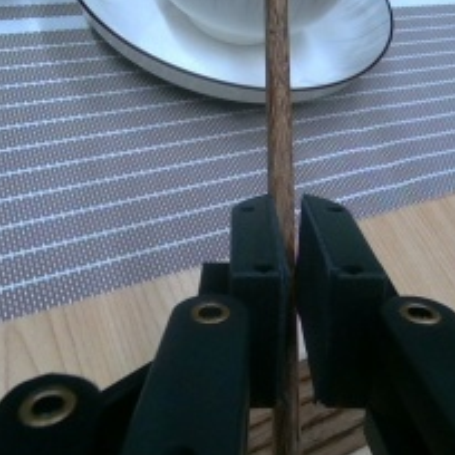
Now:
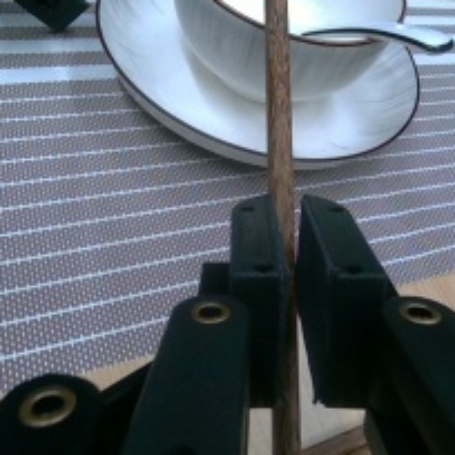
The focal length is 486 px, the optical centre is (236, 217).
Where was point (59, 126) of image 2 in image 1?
[32, 74]
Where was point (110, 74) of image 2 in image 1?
[83, 24]
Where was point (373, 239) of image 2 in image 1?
[354, 170]
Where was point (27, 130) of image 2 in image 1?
[1, 79]
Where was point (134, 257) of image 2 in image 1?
[116, 194]
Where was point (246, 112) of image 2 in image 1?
[220, 53]
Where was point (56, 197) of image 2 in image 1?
[34, 141]
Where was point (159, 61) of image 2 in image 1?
[130, 8]
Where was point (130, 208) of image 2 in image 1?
[109, 149]
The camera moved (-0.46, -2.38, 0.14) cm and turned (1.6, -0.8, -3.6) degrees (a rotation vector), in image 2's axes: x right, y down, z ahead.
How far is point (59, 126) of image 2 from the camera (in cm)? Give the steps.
In image 1: (32, 74)
Lens distortion: small
Without the rotation = (32, 74) rotated by (-1.6, 0.8, 3.6) degrees = (50, 77)
Disparity in y = 77 - 126 = -49 px
Pixels from centre = 77 - 217 = -140 px
Depth = (focal length × move down - pixels from centre × move ahead) / disparity = (486 × (-2.38) - (-140) × 0.14) / (-49) = (-1156.68 - (-19.6)) / (-49) = -1137.08 / (-49) = 23.2 cm
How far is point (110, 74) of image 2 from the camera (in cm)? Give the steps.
In image 1: (83, 24)
Lens distortion: small
Without the rotation = (83, 24) rotated by (-1.6, 0.8, 3.6) degrees = (104, 31)
Disparity in y = 31 - 74 = -43 px
Pixels from centre = 31 - 217 = -186 px
Depth = (focal length × move down - pixels from centre × move ahead) / disparity = (486 × (-2.38) - (-186) × 0.14) / (-43) = (-1156.68 - (-26.04)) / (-43) = -1130.64 / (-43) = 26.3 cm
